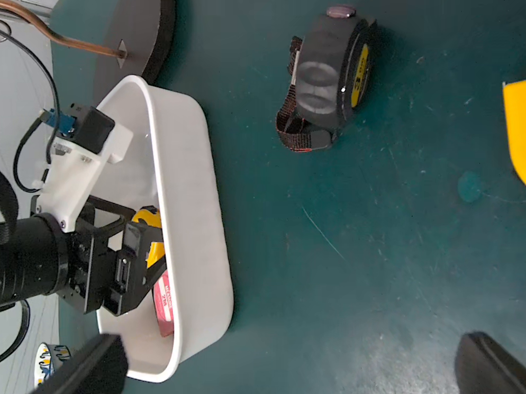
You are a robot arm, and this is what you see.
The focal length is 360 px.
the white storage box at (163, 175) left-right relation to gripper - Left.
TCP to the white storage box along tool axis - 18.6 centimetres.
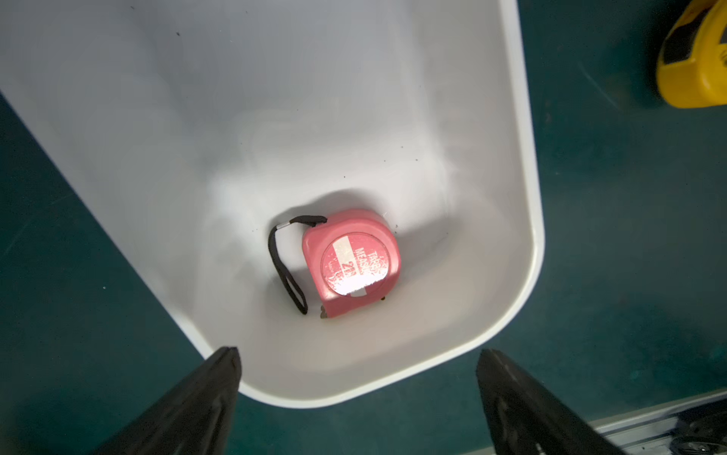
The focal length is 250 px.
TCP to the pink tape measure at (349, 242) along tool axis - 6.8 centimetres.
